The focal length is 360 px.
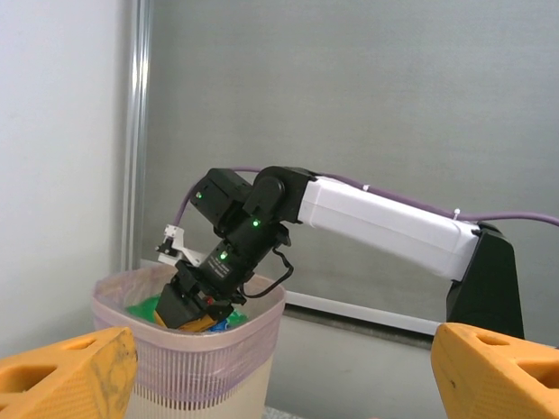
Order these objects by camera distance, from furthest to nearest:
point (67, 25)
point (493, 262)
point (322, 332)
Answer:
point (322, 332) > point (67, 25) > point (493, 262)

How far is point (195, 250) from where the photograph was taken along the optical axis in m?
0.875

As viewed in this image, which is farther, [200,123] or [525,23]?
[200,123]

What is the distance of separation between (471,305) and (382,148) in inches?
17.45

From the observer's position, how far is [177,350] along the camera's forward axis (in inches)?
15.90

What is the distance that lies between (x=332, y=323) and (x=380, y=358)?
0.127 metres

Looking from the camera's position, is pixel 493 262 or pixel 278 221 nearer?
pixel 493 262

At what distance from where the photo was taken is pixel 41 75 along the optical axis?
644 millimetres

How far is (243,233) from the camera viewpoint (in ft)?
1.392

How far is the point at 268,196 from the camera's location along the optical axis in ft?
1.333

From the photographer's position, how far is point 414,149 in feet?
2.257

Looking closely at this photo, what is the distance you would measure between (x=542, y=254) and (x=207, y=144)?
0.711 metres

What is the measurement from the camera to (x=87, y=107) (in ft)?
2.437

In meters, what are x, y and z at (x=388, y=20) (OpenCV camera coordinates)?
(0.207, -0.360, 0.673)

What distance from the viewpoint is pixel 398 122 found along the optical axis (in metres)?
0.692

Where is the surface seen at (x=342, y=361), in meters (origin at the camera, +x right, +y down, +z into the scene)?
(0.144, 0.349, 0.809)

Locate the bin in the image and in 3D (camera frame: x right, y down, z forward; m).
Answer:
(200, 356), at (-0.092, 0.172, 0.411)

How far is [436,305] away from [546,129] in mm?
378
